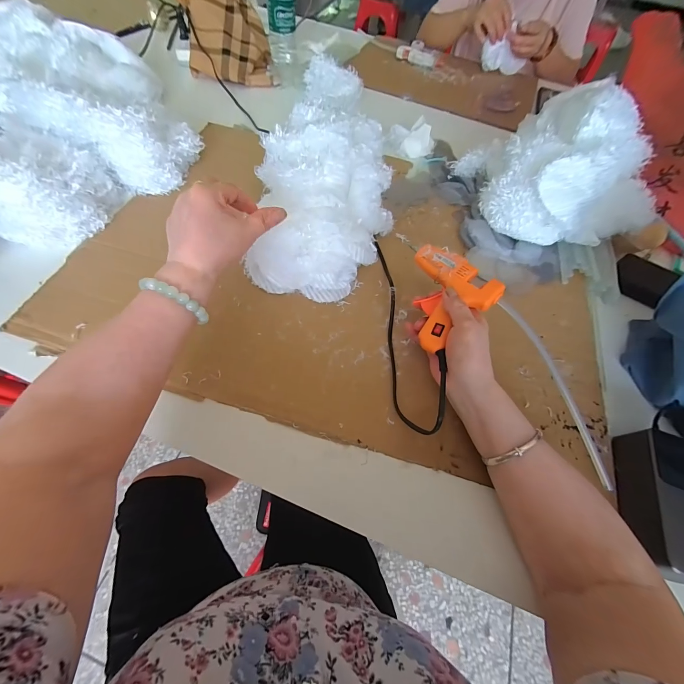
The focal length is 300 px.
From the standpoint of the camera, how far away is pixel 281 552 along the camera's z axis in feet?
1.666

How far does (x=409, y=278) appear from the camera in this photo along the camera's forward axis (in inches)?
17.50

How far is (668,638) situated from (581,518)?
0.078 m

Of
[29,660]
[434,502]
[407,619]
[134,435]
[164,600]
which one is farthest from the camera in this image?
[407,619]

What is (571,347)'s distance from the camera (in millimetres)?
407

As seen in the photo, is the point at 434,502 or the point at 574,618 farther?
the point at 434,502

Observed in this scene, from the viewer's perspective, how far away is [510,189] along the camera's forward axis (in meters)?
0.463

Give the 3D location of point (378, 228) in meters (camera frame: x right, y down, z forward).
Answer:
(0.057, -0.178, 0.465)

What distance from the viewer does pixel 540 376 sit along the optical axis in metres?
0.380

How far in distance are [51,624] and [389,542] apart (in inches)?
15.29

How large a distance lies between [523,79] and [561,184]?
0.746 metres

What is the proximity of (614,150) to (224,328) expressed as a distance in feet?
2.040

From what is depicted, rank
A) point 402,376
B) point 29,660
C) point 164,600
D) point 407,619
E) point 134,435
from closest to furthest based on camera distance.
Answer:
point 29,660, point 134,435, point 402,376, point 164,600, point 407,619

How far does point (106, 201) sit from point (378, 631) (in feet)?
2.105

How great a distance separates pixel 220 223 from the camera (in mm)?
279

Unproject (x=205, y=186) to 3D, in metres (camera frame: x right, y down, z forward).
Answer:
(-0.129, -0.147, 0.278)

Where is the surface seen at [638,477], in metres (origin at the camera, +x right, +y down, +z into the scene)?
(0.304, 0.140, 0.305)

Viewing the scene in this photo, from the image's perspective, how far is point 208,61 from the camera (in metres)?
0.695

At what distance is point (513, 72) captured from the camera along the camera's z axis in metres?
0.877

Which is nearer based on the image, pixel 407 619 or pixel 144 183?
pixel 144 183

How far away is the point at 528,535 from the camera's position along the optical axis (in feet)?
0.893

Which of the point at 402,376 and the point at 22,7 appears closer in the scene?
the point at 402,376

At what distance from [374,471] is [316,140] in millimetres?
501
